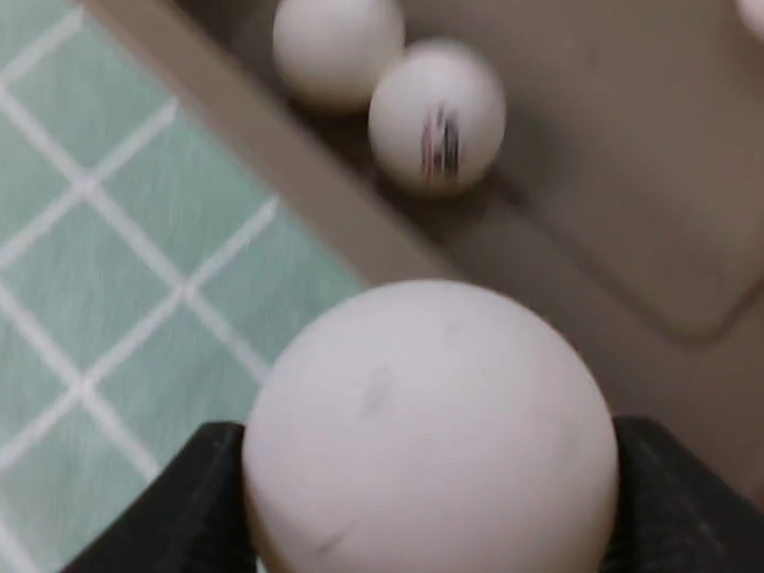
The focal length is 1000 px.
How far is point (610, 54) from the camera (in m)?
0.300
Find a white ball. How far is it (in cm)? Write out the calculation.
Pixel: (432, 443)
Endpoints: (243, 449), (615, 449)
Apparent span = 615 − 243 = 372 px
Physical span ≈ 3.8 cm
Depth = focal length × physical span ÷ apparent span = 1000 × 3.8 ÷ 372 = 10.2 cm
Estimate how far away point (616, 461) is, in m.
0.104
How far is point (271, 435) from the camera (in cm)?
10.1
